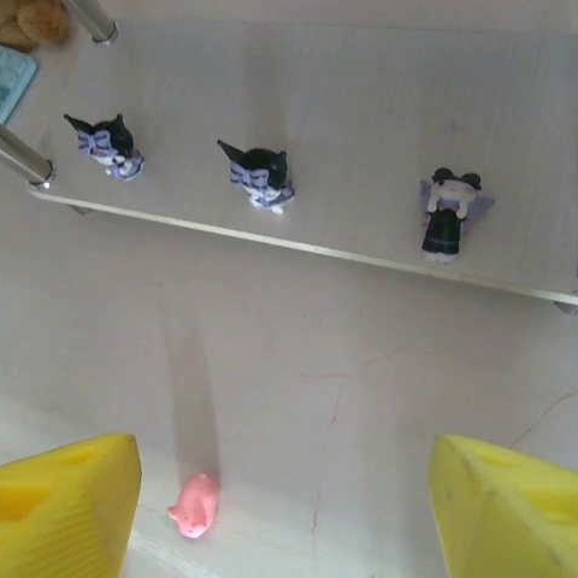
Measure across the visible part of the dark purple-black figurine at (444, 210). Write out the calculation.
Physical size ≈ 5.3 cm
Edges: (422, 242), (471, 173)
Size in the image = √((471 − 422)² + (242 − 173)²) = 85 px
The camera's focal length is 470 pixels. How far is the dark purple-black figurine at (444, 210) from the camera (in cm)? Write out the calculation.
Distance from the camera = focal length × physical size / size in the image = 470 × 5.3 / 85 = 29.3 cm
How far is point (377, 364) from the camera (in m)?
0.375
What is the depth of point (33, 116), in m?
0.559
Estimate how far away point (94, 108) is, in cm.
44.6
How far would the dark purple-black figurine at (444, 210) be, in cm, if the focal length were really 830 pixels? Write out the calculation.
Distance from the camera = focal length × physical size / size in the image = 830 × 5.3 / 85 = 51.8 cm
